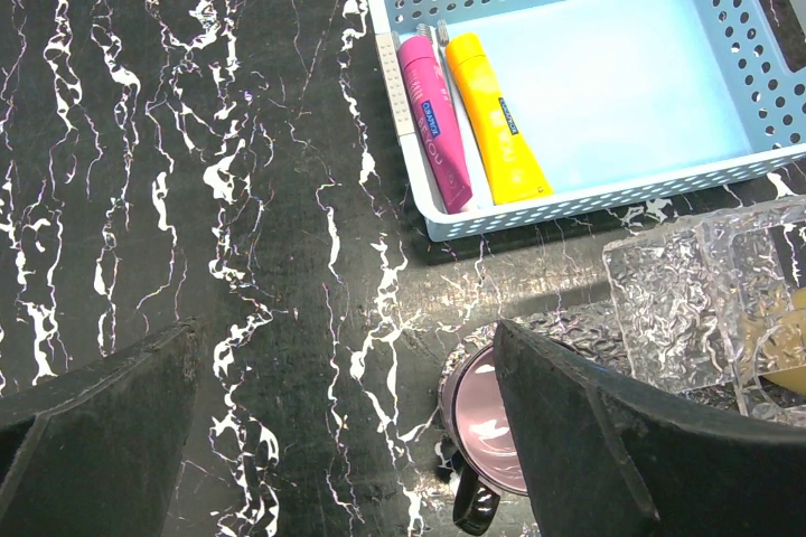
What's the depth to the pink tube at (432,106)? Round it. 37 cm
How far away from the fingertips is the yellow tube at (517,181)? Round it. 28 cm
left or right of the gripper, the pink tube at (432,106)? right
How far left/right must the TCP travel to sit in line with the basket at (663,106)? Round it. 26 cm right
